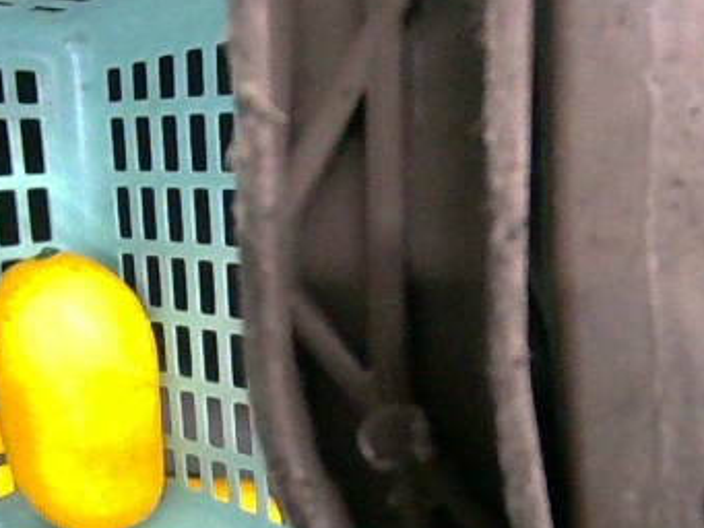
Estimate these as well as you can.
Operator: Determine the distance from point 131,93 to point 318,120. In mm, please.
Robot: 255
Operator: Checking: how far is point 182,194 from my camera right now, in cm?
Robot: 30.9
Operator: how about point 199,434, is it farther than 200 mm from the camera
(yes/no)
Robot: Yes.
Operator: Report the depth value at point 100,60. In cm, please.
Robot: 32.7
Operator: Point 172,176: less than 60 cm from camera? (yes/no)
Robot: Yes.
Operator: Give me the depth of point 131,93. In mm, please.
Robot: 318
